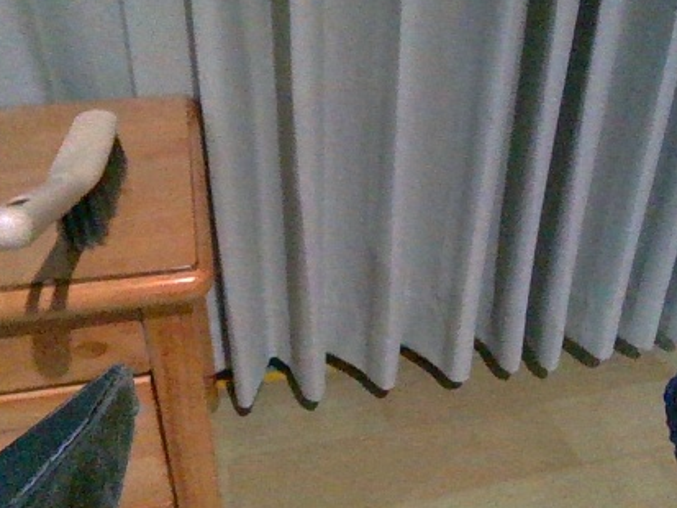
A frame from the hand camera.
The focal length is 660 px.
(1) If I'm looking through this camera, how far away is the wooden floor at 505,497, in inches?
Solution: Roughly 34.6 inches
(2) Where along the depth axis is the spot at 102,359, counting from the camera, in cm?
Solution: Roughly 49.6 centimetres
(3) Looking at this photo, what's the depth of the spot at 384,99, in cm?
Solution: Roughly 82.9 centimetres
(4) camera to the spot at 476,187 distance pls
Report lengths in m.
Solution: Roughly 0.889 metres
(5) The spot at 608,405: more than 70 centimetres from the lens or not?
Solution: Yes
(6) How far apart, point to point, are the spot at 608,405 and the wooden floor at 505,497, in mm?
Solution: Roughly 256 millimetres
